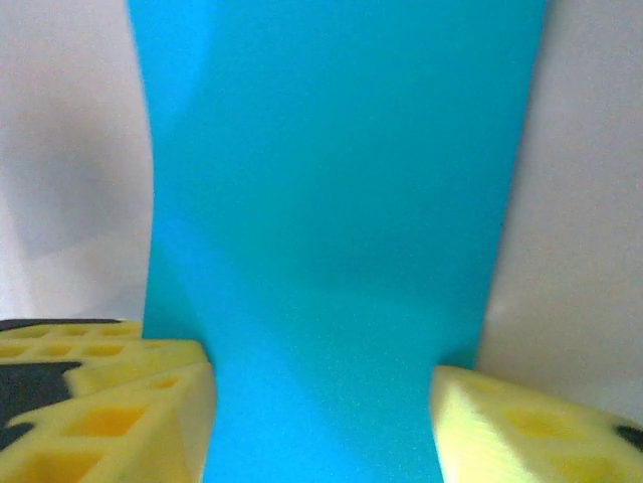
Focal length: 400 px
* **Gripper-view vertical move to the thin cyan-turquoise paper sheet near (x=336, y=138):** Up.
* **fingers to the thin cyan-turquoise paper sheet forward along the gripper's axis:** 1.5 centimetres.
* **the thin cyan-turquoise paper sheet left/right from fingers:** Right: 0.2 centimetres.
